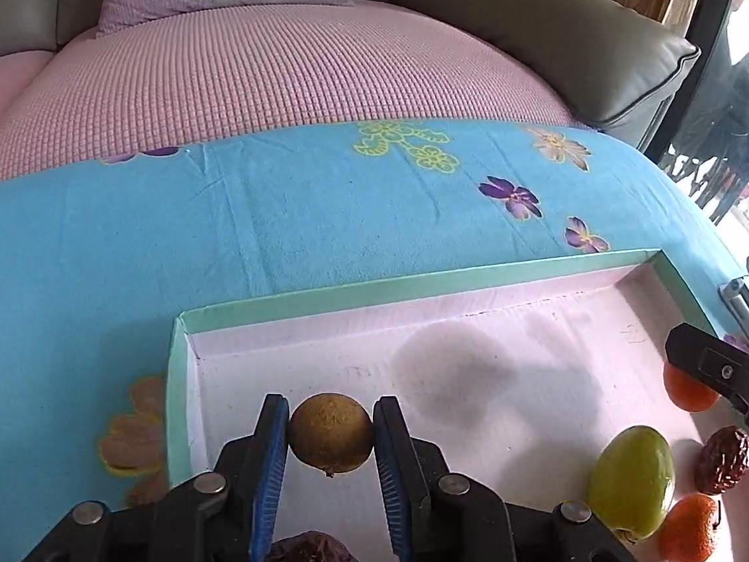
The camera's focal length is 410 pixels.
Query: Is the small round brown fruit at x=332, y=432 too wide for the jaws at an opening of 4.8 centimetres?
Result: No.
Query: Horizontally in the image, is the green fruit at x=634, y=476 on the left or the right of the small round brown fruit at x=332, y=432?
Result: Right.
